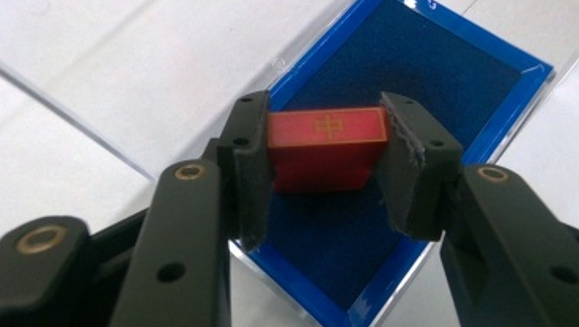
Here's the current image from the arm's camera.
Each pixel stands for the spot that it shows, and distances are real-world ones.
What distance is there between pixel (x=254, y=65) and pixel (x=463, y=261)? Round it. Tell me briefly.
Looks like 12 centimeters.

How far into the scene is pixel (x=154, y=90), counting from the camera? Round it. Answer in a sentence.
The depth is 16 centimeters.

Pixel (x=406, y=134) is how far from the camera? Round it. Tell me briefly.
Estimated at 9 centimeters.

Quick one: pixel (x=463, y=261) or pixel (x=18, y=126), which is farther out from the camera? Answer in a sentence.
That would be pixel (x=18, y=126).

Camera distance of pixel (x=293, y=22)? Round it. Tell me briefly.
Approximately 17 centimeters.

